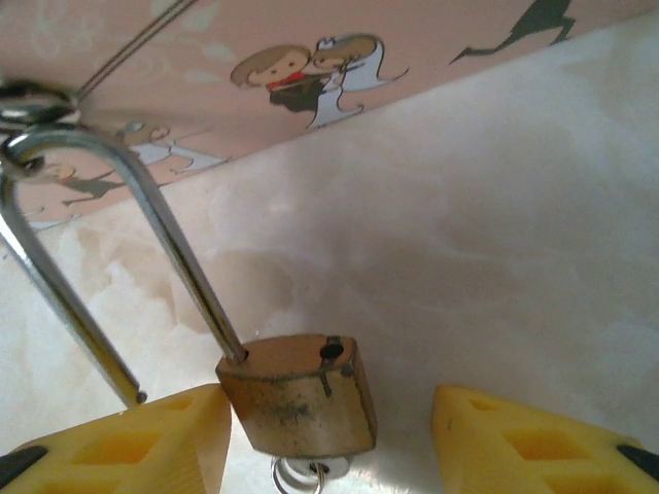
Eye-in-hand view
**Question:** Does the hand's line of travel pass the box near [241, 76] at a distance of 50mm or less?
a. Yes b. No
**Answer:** b

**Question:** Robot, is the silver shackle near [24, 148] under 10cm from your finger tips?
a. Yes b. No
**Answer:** a

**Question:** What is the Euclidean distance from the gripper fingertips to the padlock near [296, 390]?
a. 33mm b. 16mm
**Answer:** b

